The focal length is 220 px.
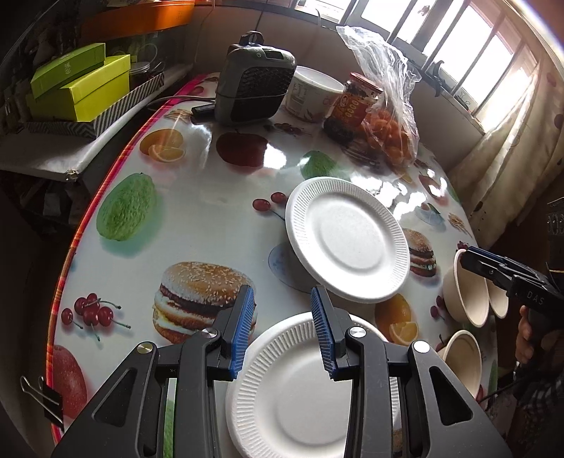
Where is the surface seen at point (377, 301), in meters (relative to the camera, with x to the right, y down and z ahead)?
(0.101, 0.068, 0.203)

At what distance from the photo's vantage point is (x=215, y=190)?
238mm

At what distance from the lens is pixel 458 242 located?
0.353 m

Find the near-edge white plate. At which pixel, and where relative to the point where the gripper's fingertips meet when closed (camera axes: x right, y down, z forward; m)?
(296, 391), offset (0.015, 0.104, 0.026)

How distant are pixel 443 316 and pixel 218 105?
46.2cm

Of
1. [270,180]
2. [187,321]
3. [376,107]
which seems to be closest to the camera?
[187,321]

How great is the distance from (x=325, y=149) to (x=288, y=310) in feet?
0.902

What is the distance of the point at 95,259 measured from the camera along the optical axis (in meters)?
0.157

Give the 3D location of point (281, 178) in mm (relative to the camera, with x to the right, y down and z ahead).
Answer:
(1, -76, 277)

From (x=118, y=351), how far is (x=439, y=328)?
38.9 cm

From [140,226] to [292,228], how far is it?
160mm

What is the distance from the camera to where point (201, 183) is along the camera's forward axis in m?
0.237

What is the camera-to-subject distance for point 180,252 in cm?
19.2

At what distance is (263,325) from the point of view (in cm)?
18.2

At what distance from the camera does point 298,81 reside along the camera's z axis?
319mm

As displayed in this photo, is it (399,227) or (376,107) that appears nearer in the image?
(399,227)

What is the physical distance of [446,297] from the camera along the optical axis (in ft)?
0.800

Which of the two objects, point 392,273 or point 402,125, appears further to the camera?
point 402,125
